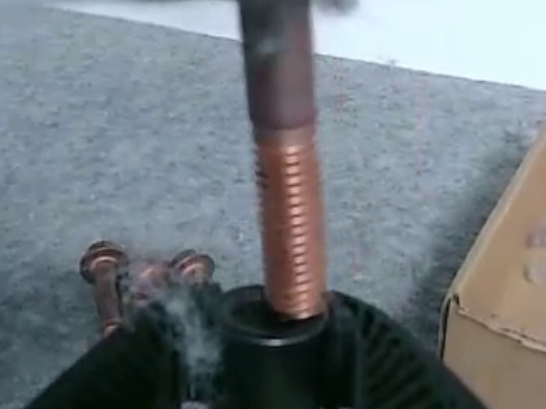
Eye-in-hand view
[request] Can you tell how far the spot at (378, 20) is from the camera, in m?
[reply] 0.495m
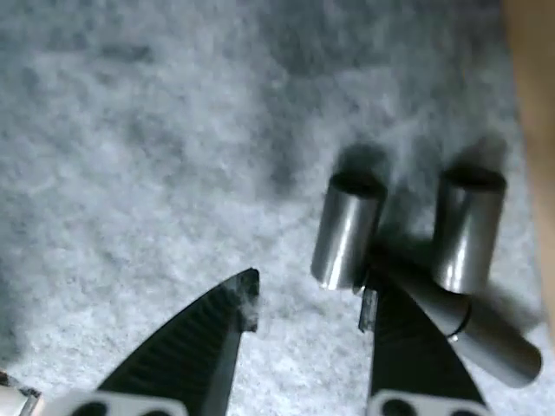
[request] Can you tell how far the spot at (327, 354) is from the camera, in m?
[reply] 0.163m
